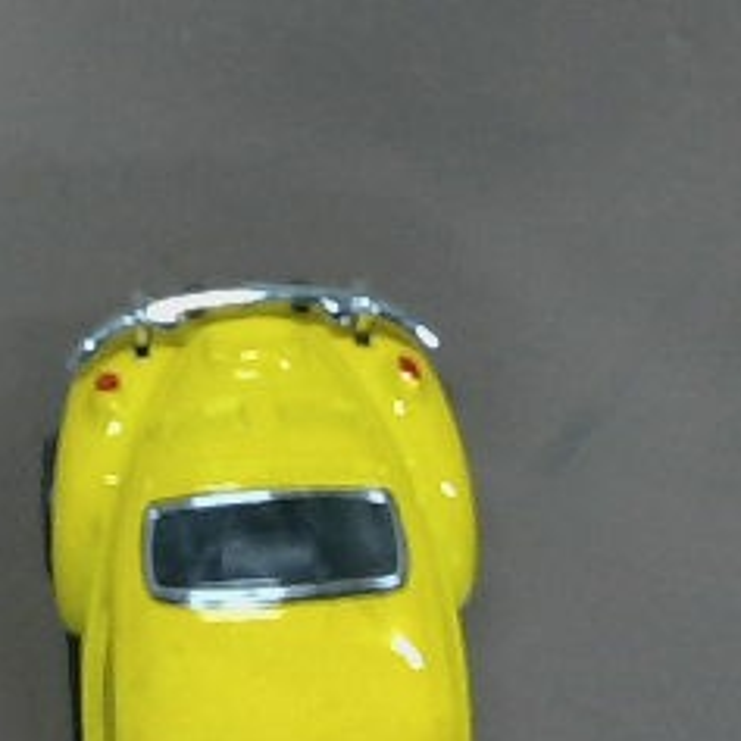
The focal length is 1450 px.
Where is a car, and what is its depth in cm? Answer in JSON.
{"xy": [257, 467], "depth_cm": 14.5}
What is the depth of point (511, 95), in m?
0.17
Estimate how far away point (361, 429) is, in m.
0.15
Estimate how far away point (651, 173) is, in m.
0.17
